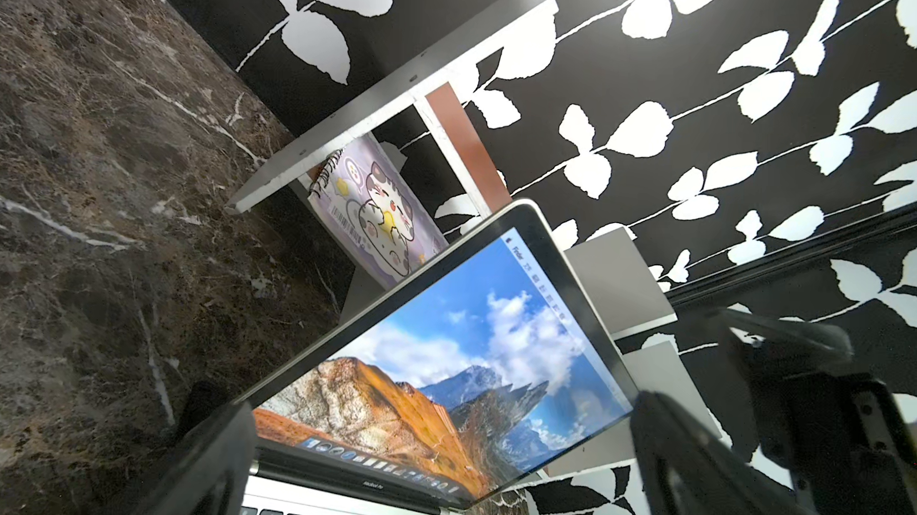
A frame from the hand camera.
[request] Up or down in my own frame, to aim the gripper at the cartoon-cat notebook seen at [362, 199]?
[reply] down
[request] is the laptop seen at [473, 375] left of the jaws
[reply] no
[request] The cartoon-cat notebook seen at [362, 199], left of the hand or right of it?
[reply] left
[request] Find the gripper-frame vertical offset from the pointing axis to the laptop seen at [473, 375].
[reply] 14.0 cm down
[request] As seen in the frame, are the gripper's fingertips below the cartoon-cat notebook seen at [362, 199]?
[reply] yes
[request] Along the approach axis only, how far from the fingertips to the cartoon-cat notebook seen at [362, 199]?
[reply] 29.3 cm
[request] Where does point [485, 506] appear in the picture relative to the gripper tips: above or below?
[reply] below
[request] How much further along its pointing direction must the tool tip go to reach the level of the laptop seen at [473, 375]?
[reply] 13.1 cm
